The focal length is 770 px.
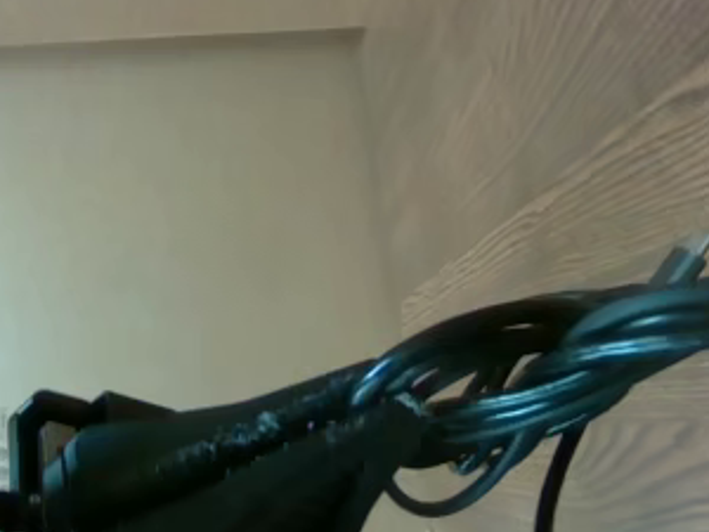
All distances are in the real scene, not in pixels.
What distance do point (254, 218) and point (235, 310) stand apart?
0.132m

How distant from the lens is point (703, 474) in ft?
1.274

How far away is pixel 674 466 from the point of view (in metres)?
0.414

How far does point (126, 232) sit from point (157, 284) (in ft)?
0.274

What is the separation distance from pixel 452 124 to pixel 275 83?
0.456 meters

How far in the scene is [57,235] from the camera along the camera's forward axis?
102.1cm

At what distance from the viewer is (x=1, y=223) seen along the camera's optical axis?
101.2cm

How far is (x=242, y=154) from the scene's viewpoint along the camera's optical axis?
1.082 metres

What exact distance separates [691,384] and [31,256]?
86.6 cm

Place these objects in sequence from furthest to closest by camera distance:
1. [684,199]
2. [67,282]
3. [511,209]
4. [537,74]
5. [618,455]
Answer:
[67,282], [511,209], [537,74], [618,455], [684,199]

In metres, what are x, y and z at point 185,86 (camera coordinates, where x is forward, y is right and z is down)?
(1.088, -0.240, -0.254)

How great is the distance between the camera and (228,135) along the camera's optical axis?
1085 mm

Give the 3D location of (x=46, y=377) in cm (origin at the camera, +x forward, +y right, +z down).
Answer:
(98.4, -40.5, 14.6)

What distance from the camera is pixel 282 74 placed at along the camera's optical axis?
3.653ft

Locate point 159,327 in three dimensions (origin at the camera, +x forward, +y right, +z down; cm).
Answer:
(101.8, -26.2, 8.3)

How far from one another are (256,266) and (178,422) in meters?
0.887

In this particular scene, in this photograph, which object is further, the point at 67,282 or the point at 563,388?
the point at 67,282

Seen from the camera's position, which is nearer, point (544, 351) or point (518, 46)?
point (544, 351)

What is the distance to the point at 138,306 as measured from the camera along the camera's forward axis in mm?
1020

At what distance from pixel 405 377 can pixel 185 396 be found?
2.910ft

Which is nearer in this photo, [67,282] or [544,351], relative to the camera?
[544,351]

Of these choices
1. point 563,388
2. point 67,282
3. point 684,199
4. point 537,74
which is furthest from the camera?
point 67,282

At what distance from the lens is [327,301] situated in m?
1.058
